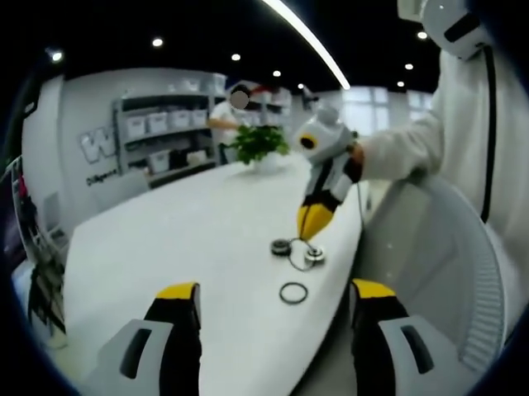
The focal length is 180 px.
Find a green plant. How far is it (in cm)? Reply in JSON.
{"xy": [254, 142], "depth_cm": 94.6}
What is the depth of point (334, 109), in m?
0.217
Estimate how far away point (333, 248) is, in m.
0.352
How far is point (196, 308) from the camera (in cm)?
8.4
